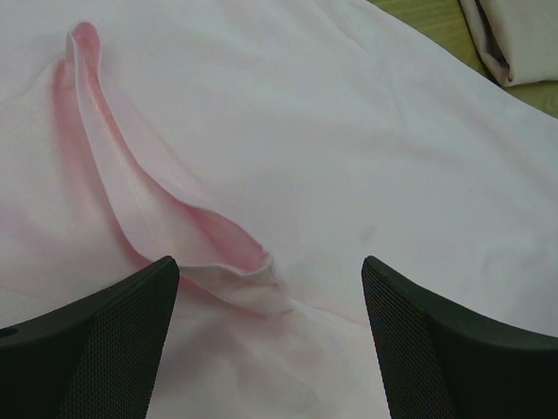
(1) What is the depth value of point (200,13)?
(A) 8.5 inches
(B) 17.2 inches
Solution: (A) 8.5 inches
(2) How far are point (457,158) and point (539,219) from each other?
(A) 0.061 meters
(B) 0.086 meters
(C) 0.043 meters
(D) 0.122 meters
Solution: (D) 0.122 meters
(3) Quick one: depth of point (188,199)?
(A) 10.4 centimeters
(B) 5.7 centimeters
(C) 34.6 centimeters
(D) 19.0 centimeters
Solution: (D) 19.0 centimeters
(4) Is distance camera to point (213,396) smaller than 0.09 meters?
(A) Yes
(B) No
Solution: (B) No
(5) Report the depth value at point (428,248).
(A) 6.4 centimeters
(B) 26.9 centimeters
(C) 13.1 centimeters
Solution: (B) 26.9 centimeters
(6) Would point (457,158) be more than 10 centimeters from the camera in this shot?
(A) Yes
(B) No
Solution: (A) Yes
